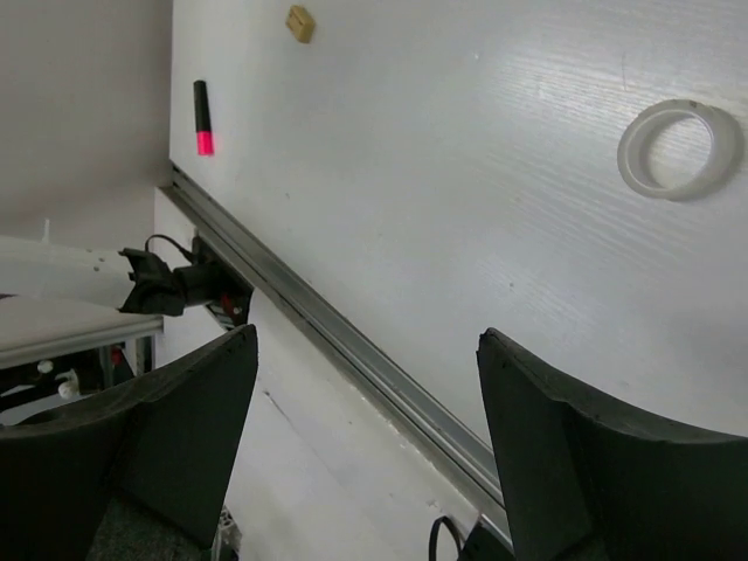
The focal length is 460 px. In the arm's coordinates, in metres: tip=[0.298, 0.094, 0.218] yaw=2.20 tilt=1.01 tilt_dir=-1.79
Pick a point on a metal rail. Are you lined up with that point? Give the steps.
Metal rail: pixel (458, 452)
Where the gripper would land if lowered vertically: (612, 267)
Error right in the picture ≈ -0.121 m
Error up in the picture ≈ -0.184 m
Picture right, in the arm's axes = (cos(yaw), sin(yaw)) = (cos(2.20), sin(2.20)) = (-0.589, 0.808)
Picture up, in the arm's axes = (-sin(yaw), cos(yaw)) = (-0.808, -0.589)
Move = error right × picture right + error up × picture up = -0.121 × (-0.589, 0.808) + (-0.184) × (-0.808, -0.589) = (0.220, 0.011) m
New position = tip + move = (0.298, 0.094) + (0.220, 0.011) = (0.518, 0.105) m
Distance to move = √(0.220² + 0.011²) = 0.220 m
Lined up (within 0.02 m)? 0.220 ≥ 0.02, so no
